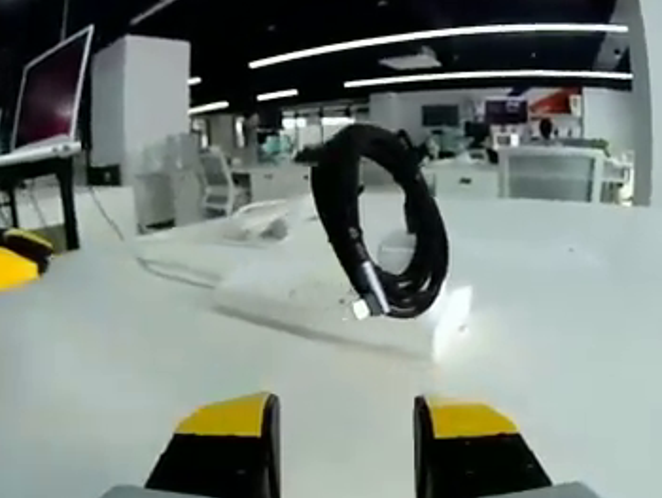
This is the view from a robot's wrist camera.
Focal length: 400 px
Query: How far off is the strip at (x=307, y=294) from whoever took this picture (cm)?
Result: roughly 32.4cm
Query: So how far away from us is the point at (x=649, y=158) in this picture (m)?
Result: roughly 2.162m
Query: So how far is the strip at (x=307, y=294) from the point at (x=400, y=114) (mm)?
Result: roughly 5236mm
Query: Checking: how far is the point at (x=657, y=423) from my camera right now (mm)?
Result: roughly 150mm
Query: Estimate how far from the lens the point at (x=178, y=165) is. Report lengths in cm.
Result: roughly 406.3cm
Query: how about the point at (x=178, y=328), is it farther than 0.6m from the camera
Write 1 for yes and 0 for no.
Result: 0
